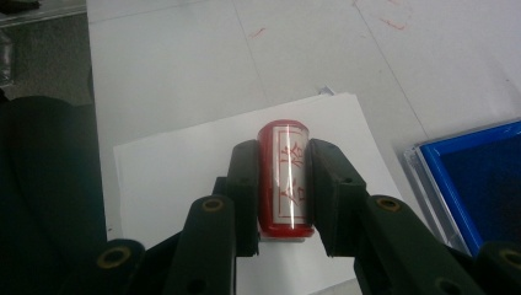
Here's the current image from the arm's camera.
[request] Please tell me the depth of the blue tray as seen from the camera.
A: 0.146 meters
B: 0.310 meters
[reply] A
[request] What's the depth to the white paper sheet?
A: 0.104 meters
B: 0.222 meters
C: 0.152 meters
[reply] C
